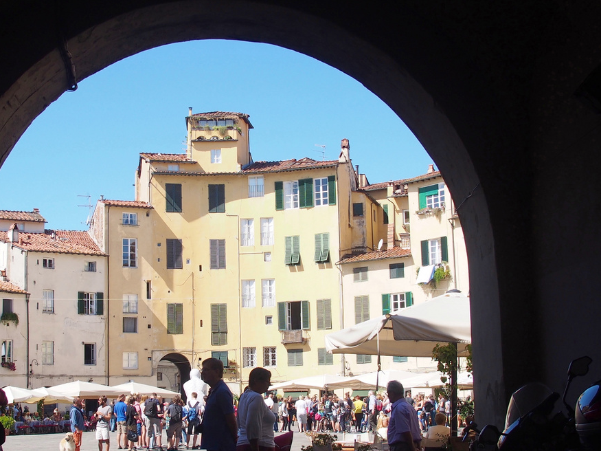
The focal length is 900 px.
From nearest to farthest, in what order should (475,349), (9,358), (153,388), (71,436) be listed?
(475,349)
(71,436)
(153,388)
(9,358)

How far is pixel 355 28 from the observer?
6.01 m

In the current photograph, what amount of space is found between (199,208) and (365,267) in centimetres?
969

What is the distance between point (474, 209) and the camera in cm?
615

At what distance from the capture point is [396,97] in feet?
22.2

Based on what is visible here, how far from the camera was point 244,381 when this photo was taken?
46.2 m

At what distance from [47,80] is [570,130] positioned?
3.47 m

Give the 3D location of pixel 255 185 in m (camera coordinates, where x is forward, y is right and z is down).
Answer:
(48.42, -2.39, -2.14)

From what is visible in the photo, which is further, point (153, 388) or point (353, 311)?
point (353, 311)

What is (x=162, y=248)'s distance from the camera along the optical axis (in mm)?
48047

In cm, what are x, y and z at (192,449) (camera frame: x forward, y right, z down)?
(2458, -298, 620)

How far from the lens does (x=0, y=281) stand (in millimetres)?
45845

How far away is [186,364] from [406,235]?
13321 millimetres

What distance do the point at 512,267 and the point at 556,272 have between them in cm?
37

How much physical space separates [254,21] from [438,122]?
1.48 m

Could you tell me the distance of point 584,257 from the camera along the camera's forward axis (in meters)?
5.07

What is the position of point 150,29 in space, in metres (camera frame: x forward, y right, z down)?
(6.45, -1.07, -1.39)

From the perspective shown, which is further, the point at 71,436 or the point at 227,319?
the point at 227,319

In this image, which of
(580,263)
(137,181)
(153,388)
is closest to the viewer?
(580,263)

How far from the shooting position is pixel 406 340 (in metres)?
10.2

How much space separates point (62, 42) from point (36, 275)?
1662 inches

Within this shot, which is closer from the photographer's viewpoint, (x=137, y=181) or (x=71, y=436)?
(x=71, y=436)

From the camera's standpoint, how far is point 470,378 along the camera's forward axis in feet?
117
